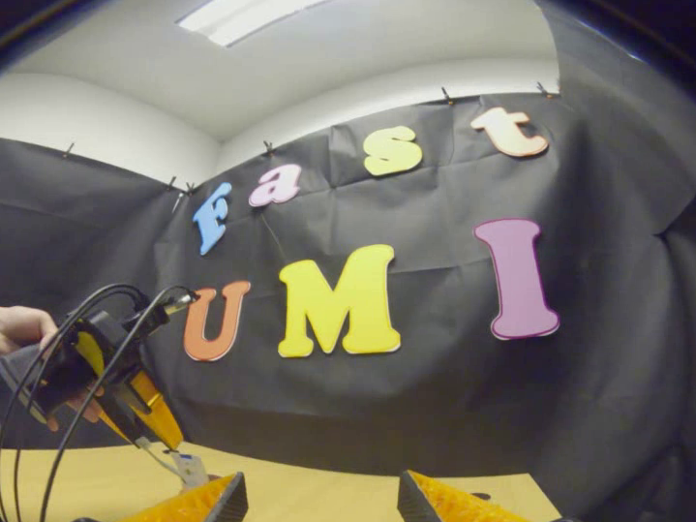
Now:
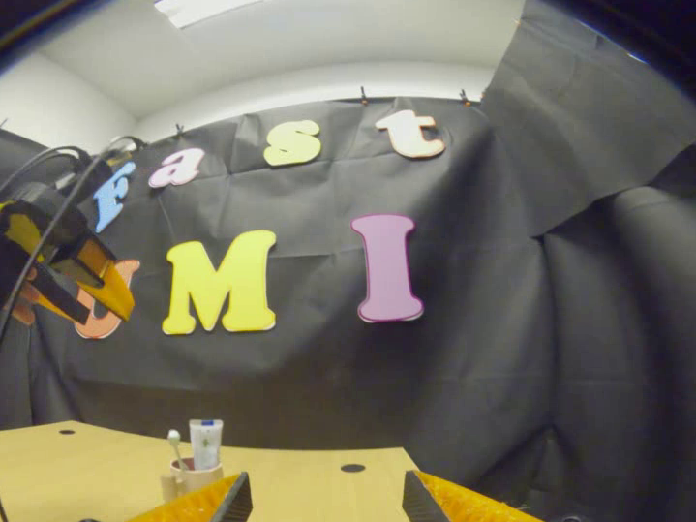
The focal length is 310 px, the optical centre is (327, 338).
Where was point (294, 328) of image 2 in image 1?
[421, 349]
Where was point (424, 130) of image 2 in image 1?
[521, 127]
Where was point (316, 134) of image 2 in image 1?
[413, 139]
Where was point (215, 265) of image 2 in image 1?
[331, 284]
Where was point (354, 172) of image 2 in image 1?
[464, 177]
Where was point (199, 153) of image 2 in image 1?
[296, 169]
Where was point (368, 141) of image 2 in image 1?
[469, 143]
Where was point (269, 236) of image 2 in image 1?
[386, 250]
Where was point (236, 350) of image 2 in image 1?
[359, 373]
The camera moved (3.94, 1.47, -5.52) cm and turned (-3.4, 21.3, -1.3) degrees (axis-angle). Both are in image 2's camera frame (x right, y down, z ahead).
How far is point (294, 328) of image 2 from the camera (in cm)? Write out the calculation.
Match in image 1: (421, 349)
Lens distortion: small
With the camera's turn undone = (421, 349) rotated by (3.4, -21.3, 1.3) degrees = (303, 331)
Parallax in x = 303 - 294 = 9 px, too small to triangulate
Estimated depth ≈ 76.2 cm
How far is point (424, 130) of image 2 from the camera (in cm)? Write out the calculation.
Match in image 1: (521, 127)
Lens distortion: too large to triangulate
Estimated depth ≈ 79.6 cm
